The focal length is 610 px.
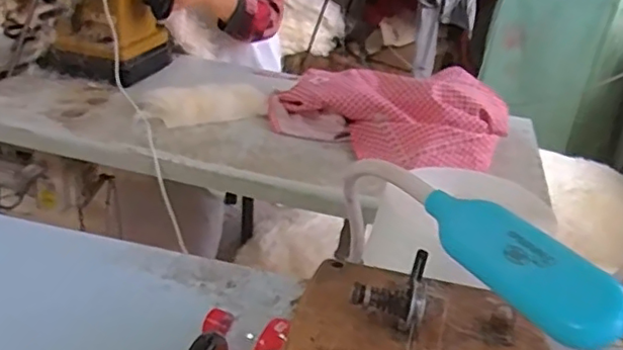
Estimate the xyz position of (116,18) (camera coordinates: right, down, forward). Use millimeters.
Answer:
(-376, -302, 1173)

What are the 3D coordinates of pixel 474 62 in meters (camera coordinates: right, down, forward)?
(0.682, -0.471, 2.540)

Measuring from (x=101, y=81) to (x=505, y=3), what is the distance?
5.858 ft

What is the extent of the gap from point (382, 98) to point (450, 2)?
1.505 m

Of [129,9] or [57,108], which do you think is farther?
[129,9]

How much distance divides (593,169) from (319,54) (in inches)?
53.39

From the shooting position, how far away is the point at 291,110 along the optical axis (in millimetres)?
1120

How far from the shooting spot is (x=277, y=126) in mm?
1075

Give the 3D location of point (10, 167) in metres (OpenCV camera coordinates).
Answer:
(-0.578, -0.015, 1.167)

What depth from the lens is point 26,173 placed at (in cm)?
107.8

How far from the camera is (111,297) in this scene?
707 mm

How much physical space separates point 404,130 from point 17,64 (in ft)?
2.538

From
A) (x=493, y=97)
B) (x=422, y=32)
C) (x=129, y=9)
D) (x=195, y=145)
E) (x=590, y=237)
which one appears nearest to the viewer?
(x=195, y=145)

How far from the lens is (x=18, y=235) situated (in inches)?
29.71

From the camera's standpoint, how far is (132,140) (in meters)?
0.964

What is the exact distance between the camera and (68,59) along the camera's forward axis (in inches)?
45.72

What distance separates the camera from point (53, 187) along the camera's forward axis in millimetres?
1099

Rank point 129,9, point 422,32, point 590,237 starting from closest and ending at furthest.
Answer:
point 129,9, point 590,237, point 422,32

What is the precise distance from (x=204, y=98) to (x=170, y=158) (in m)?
0.165

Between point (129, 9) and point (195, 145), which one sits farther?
point (129, 9)

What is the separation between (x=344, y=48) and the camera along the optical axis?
285.6 centimetres

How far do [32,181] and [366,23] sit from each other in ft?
6.732

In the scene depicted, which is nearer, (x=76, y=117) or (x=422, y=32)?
(x=76, y=117)
